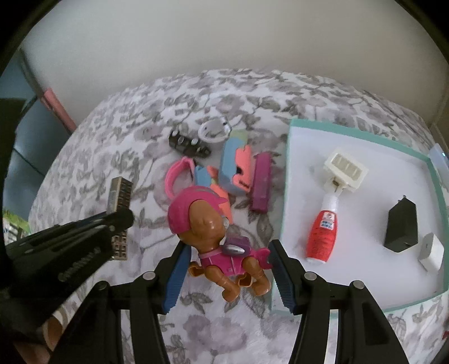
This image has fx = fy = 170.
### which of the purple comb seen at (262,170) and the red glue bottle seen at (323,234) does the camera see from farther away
The purple comb

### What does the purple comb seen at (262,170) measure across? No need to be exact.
Approx. 0.02 m

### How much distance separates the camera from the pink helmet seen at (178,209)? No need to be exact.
Approx. 0.10 m

